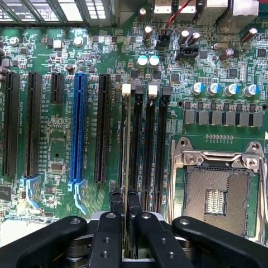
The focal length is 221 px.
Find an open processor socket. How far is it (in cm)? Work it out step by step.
Position in the image: (217, 195)
Endpoints: (169, 189), (267, 194)
Span in pixels = sqrt((267 - 169)**2 + (194 - 189)**2) = 98 px
Actual span ~ 7.5 cm
Distance from the camera = focal length * actual span / span in pixels = 221 * 7.5 / 98 = 16.9 cm
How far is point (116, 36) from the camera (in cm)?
18.6
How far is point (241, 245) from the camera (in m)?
0.082
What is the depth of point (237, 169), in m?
0.176
